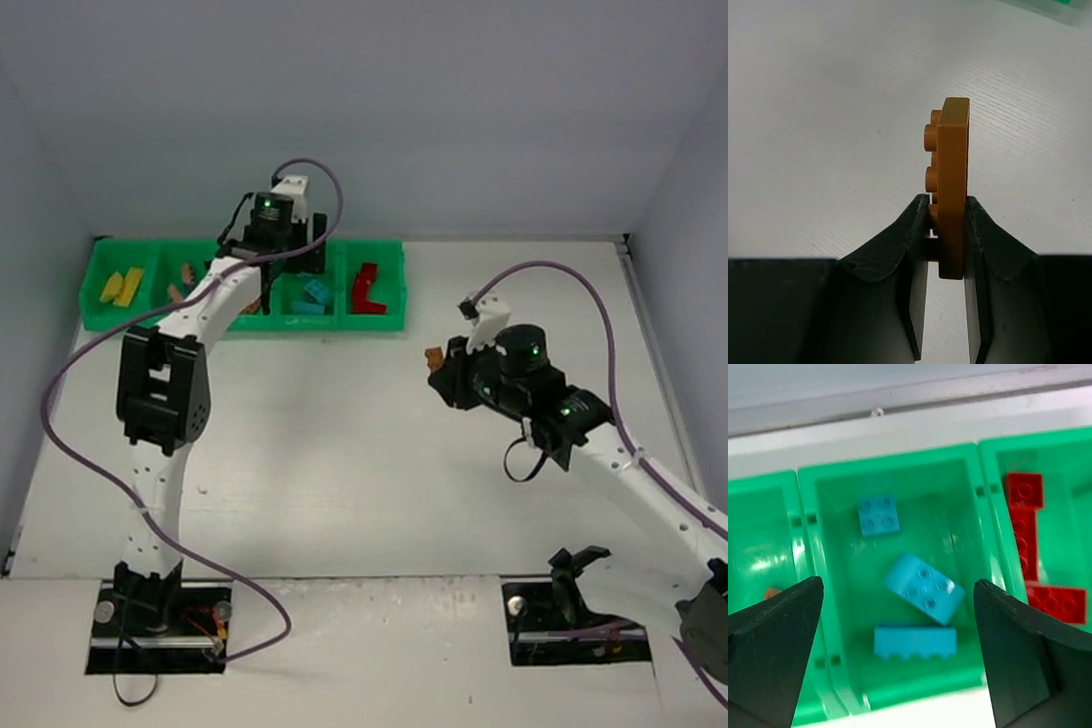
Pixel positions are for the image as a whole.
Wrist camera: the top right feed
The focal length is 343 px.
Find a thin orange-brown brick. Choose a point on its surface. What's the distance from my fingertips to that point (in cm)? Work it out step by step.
Where the fingertips would meet: pixel (945, 202), depth ≈ 14.9 cm
Thin orange-brown brick: pixel (952, 182), depth ≈ 11.4 cm
Forward = object depth - fingertip depth = 11.4 - 14.9 = -3.5 cm
Right of the fingertips ≈ 0.2 cm
Down from the fingertips ≈ -1.2 cm
Total distance = √(forward² + right² + down²) = √((-3.5)² + 0.2² + (-1.2)²) = 3.7 cm
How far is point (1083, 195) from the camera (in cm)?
29.5
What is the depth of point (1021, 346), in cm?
4.1
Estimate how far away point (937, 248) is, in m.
0.12
